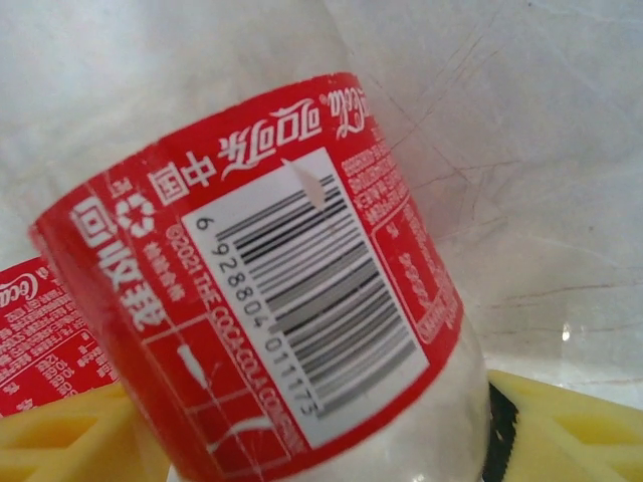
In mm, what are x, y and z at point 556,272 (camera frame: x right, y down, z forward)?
(56, 7, 92)

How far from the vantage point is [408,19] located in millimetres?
85

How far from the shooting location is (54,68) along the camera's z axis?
0.364 ft

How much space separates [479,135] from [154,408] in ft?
0.273

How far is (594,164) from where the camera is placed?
3.28 inches

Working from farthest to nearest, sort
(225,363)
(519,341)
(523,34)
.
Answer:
1. (519,341)
2. (523,34)
3. (225,363)

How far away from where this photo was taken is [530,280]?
95mm

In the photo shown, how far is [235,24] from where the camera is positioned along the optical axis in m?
0.094

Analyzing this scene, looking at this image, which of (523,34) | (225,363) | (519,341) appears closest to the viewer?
(225,363)

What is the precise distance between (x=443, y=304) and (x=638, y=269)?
0.177 ft

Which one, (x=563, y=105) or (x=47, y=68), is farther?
(x=47, y=68)

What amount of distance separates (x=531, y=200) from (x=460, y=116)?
0.025m

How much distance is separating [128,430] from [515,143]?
0.097 metres

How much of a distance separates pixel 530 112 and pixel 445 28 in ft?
0.084

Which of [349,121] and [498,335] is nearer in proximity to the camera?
[349,121]

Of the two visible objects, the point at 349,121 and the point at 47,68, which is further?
the point at 47,68

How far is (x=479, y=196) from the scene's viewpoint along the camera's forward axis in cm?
9.2

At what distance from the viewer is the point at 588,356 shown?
0.096m

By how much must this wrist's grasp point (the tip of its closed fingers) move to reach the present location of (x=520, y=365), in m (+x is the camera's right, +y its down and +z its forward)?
(0.052, -0.003, 0.009)

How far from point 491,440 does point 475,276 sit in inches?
1.46

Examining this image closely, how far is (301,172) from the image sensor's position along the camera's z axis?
0.055 meters

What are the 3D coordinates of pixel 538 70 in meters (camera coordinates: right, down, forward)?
(0.046, -0.036, 0.081)

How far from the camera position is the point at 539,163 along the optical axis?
0.086m

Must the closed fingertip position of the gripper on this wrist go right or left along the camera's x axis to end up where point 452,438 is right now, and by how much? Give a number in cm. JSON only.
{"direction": "right", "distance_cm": 2.1}

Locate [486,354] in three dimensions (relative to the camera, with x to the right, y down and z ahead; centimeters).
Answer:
(4.5, 3.0, 10.4)

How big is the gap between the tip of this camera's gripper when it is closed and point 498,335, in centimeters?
4.8

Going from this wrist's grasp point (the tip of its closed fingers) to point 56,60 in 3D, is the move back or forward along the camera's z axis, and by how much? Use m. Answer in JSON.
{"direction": "forward", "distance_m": 0.017}
